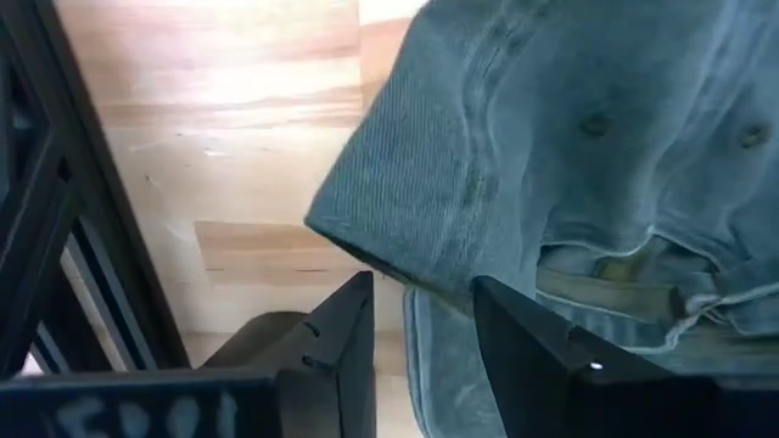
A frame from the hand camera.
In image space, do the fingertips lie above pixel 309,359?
yes
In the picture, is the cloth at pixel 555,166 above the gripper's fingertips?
yes
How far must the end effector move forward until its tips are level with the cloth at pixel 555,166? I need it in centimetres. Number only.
3.9
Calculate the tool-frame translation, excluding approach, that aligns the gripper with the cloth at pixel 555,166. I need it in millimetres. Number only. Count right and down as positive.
(+47, -27)
